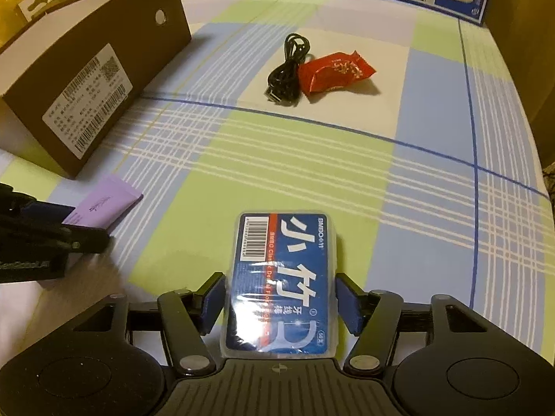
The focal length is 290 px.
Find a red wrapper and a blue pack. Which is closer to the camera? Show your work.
Red wrapper: pixel (338, 69), depth ≈ 23.7 cm
Blue pack: pixel (280, 309), depth ≈ 12.0 cm
Comparison: 12.0 < 23.7
Answer: blue pack
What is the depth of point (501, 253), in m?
0.167
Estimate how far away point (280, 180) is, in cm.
21.2
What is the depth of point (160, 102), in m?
0.274
